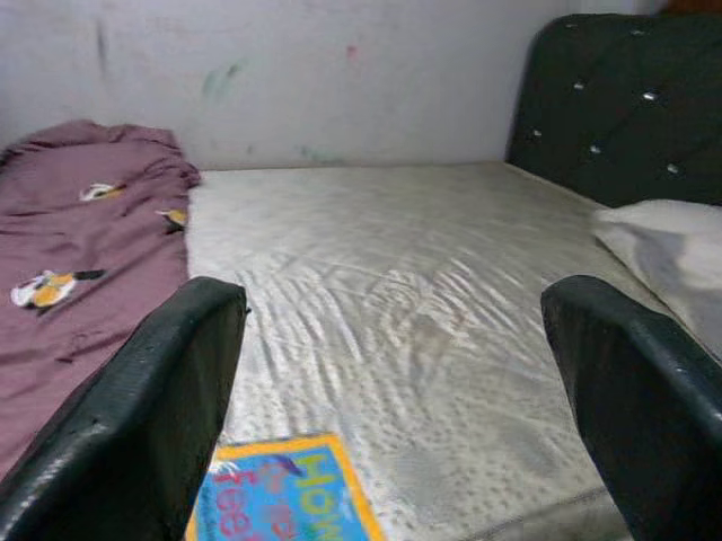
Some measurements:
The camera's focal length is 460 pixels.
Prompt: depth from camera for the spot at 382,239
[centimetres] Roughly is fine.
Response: It's roughly 108 centimetres from the lens.

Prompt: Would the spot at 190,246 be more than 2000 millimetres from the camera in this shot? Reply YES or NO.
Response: NO.

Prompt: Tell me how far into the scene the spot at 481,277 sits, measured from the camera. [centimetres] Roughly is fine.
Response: The spot at 481,277 sits about 95 centimetres away.

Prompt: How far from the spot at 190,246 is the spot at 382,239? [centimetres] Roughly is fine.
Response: It comes to 43 centimetres.

